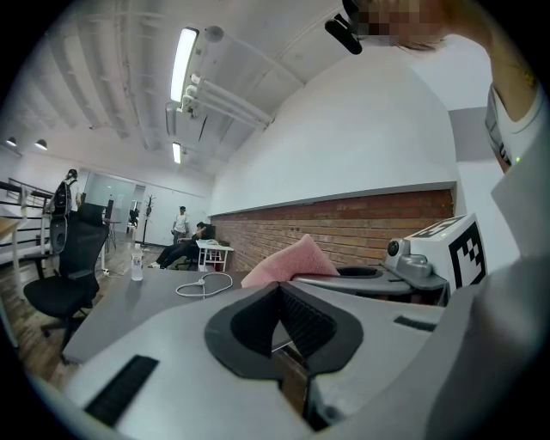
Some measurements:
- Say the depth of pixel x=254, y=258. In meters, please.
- approx. 1.67 m
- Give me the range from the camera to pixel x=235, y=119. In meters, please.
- approx. 2.21 m
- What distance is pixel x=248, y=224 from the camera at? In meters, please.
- approx. 2.01 m
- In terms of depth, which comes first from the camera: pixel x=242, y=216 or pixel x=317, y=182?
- pixel x=317, y=182
